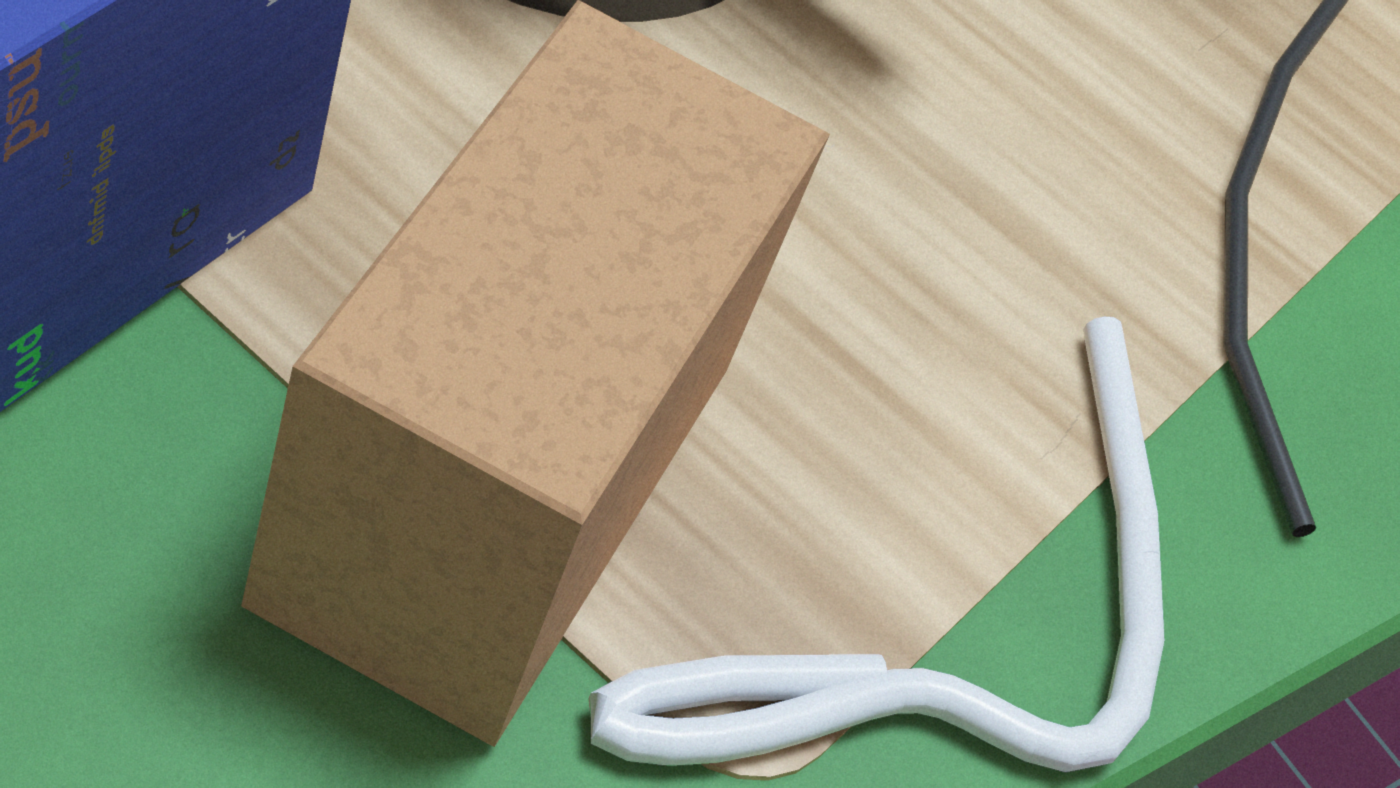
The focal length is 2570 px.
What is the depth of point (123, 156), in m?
0.34
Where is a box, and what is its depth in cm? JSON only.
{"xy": [523, 369], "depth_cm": 31.2}
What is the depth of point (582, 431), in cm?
30.8
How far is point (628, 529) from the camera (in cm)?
37.0
